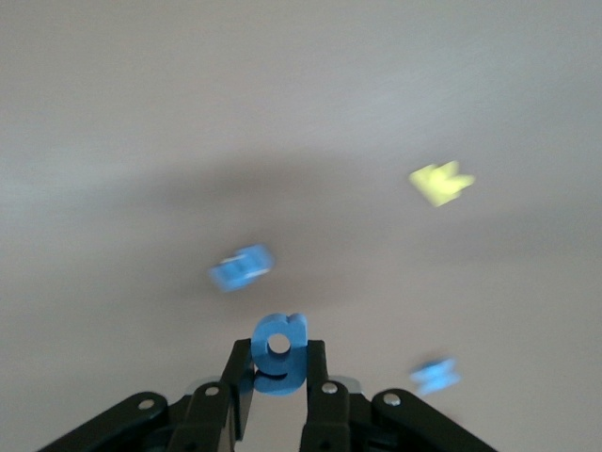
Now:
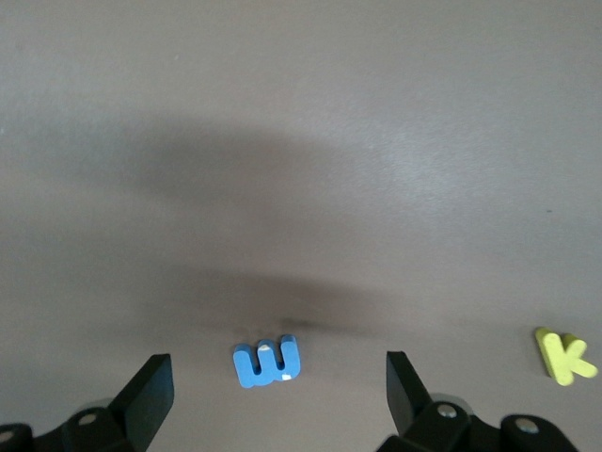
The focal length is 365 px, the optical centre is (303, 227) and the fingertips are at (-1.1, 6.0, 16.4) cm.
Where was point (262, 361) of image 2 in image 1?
[240, 267]
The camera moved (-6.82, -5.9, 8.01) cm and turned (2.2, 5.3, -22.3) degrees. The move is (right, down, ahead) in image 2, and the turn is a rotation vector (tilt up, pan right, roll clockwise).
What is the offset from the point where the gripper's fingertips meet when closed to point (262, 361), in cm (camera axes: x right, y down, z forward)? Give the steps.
In image 1: (240, 267)
Lens distortion: small
With the camera's turn undone = (240, 267) rotated by (-2.2, -5.3, 22.3) degrees = (192, 248)
Disparity in y = 248 − 361 = -113 px
Pixels from centre = 248 − 227 = 21 px
Depth = (focal length × move down − pixels from centre × move ahead) ÷ disparity = (365 × (-5.9) − 21 × 8.01) ÷ (-113) = (-2153.5 − 168.21) ÷ (-113) = -2321.71 ÷ (-113) = 20.5 cm
Right of the camera = (x − centre x) × depth ÷ focal length = (262 − 303) × 20.5 ÷ 365 = -2.3 cm
Down from the camera = (y − centre y) × depth ÷ focal length = (361 − 227) × 20.5 ÷ 365 = 7.5 cm
Offset = (right, down, depth) − fingertips = (-2.3, 7.5, 20.5) − (-1.1, 6.0, 16.4) = (-1.2, 1.5, 4.1) cm
Between the fingers? no
